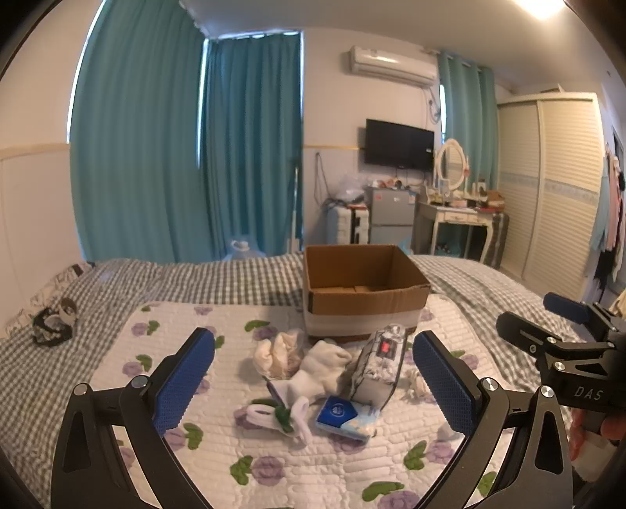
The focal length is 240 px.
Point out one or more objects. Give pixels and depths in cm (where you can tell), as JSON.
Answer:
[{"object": "blue pocket-tissue pack", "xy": [344, 419], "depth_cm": 25.0}, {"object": "floral tissue pack", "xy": [378, 362], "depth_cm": 27.2}, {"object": "dark patterned cloth", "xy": [53, 321]}]

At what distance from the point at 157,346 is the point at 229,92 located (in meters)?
2.253

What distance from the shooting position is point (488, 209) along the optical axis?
5.928ft

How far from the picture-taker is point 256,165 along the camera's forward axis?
2.043 meters

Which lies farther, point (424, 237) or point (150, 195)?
point (424, 237)

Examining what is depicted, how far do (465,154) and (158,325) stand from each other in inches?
108.39

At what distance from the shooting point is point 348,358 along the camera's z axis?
0.331 metres

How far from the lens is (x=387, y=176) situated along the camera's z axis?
2083 millimetres

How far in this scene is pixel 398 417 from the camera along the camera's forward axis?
268 mm

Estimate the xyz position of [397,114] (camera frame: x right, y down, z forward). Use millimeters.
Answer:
(816, -1411, 1858)

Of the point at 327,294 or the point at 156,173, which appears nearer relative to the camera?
the point at 327,294

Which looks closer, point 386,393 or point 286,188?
point 386,393

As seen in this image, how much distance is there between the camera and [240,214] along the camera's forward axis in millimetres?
2188

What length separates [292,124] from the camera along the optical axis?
1.945 m

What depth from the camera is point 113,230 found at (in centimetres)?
84.7

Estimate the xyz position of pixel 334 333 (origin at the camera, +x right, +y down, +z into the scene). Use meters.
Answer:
(0.040, 0.118, 0.395)

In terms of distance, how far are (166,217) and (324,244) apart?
1437 mm

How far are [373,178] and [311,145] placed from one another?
2.120 ft
